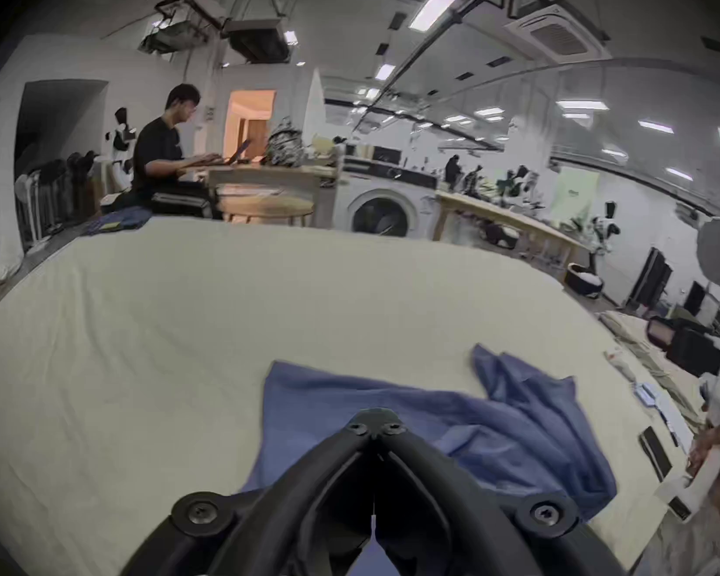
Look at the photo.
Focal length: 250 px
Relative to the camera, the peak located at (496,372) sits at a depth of 361mm.
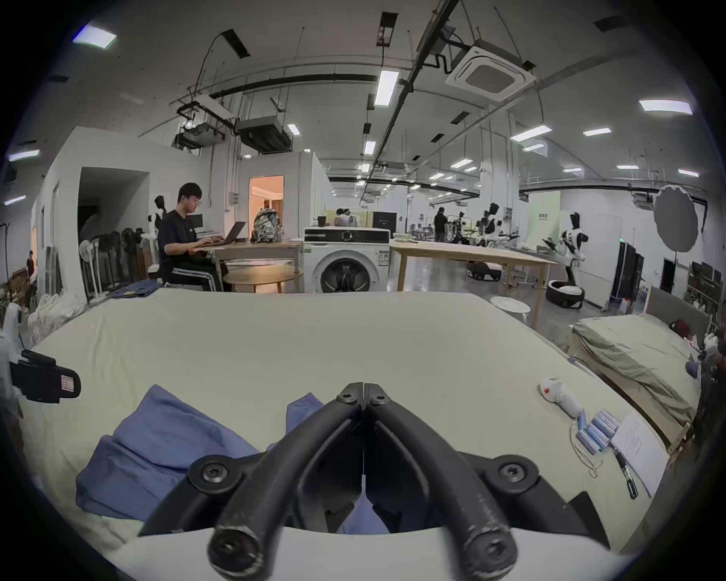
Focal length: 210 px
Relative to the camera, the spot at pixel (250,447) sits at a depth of 238mm.
